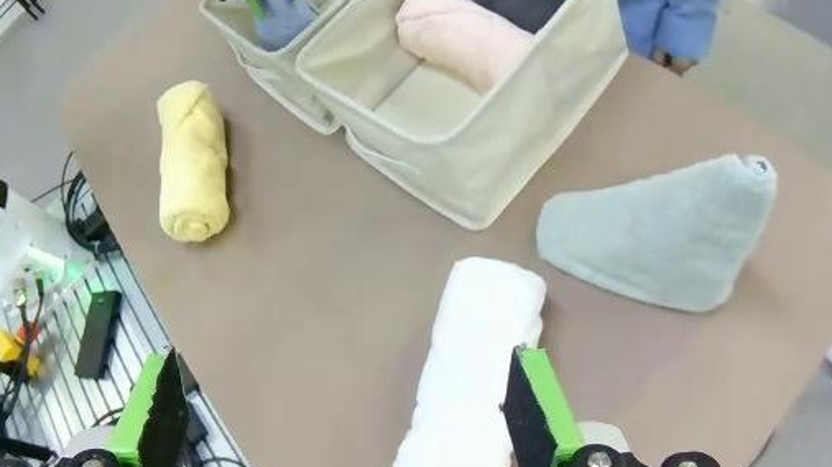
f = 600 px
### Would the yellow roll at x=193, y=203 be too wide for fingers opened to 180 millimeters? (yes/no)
no

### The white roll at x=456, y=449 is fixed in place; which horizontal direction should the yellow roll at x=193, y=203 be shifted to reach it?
right

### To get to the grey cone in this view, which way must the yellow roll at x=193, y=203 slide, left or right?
right

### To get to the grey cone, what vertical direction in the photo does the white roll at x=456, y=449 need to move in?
up

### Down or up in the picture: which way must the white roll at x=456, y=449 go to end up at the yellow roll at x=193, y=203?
up

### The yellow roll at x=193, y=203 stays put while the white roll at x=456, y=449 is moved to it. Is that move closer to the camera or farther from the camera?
farther

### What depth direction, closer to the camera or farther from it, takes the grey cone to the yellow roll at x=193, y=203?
farther

